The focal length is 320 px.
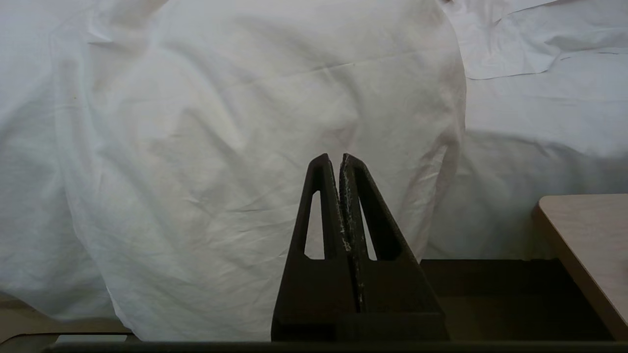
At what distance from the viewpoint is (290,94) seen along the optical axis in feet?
0.790

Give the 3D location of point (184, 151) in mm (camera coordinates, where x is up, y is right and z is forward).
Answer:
(20, -96, 232)

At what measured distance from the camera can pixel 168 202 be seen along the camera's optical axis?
0.766 ft

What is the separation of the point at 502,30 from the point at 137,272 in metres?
0.500

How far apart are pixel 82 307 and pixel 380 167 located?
36.8 cm

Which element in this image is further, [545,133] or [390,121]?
[545,133]

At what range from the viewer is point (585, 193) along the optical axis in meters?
0.375

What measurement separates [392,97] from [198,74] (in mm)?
151

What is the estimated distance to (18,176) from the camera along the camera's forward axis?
28.1cm

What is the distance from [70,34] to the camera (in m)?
0.233

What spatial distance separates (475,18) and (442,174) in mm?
301

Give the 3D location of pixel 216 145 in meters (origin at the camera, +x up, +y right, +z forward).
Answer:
(0.024, -0.073, 0.236)

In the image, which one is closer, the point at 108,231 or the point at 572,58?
the point at 108,231

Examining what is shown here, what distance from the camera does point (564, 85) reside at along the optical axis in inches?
14.72

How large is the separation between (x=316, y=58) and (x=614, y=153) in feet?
1.170

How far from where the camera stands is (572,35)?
389 mm

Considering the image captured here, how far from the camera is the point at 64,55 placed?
22.8 cm

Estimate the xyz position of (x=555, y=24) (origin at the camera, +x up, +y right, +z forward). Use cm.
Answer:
(19.3, 30.1, 39.0)

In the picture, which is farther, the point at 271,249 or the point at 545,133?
the point at 545,133

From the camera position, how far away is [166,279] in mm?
249

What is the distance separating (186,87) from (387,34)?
0.512ft
